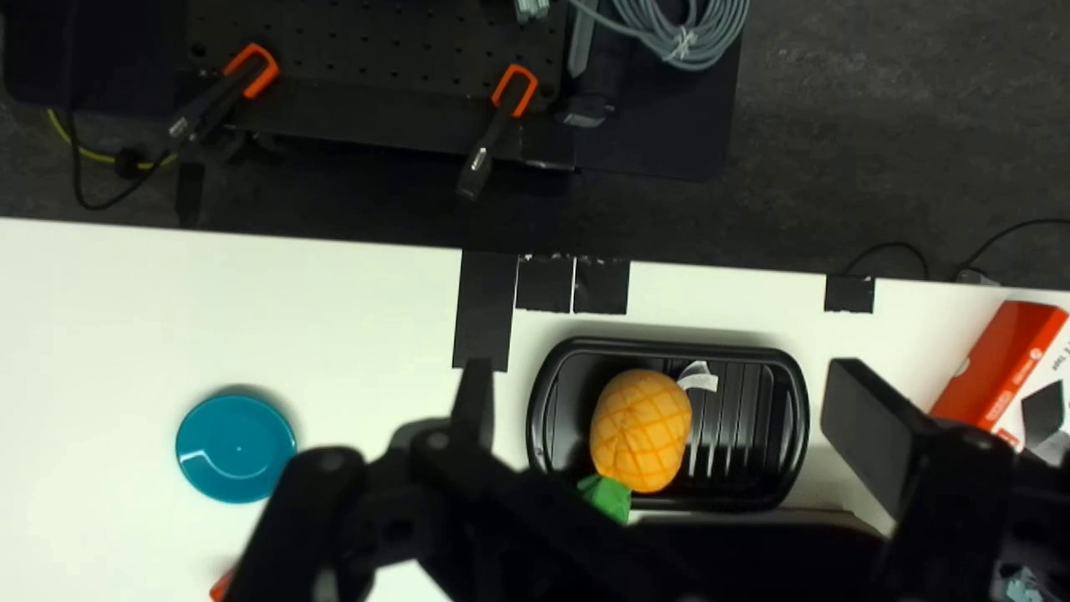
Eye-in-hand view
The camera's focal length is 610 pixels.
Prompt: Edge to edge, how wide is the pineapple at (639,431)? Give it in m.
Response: 0.077

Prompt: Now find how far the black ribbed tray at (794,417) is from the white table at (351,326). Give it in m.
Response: 0.404

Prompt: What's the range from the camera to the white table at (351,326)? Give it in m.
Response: 0.538

